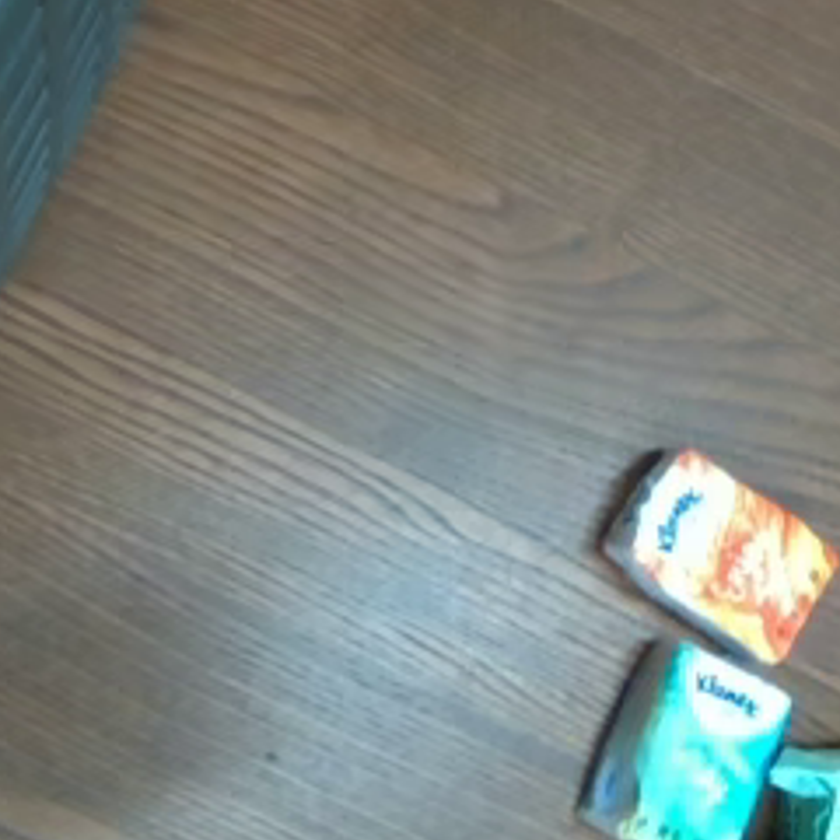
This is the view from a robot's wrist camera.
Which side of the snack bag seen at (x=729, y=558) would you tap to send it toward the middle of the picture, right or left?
Right.
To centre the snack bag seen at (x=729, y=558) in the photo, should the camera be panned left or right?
Right.
